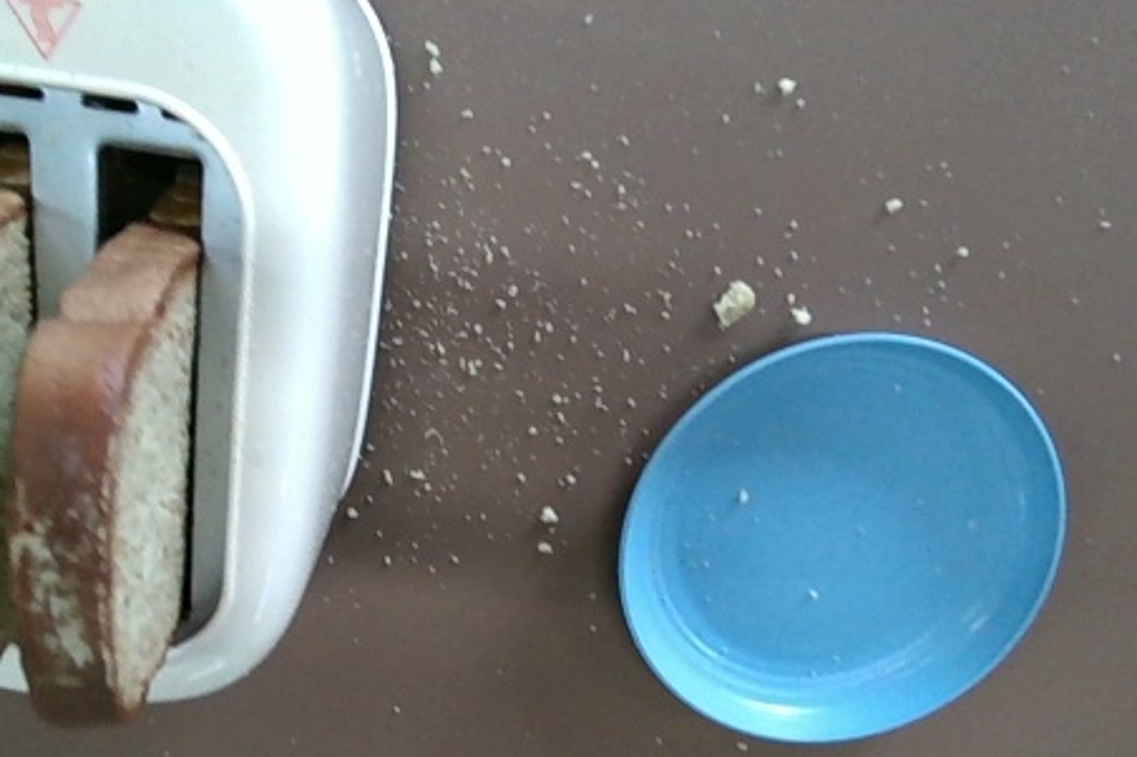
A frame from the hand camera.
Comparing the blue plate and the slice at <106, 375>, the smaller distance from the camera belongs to the slice.
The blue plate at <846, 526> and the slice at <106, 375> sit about 350 millimetres from each other.
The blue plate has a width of 194 millimetres.
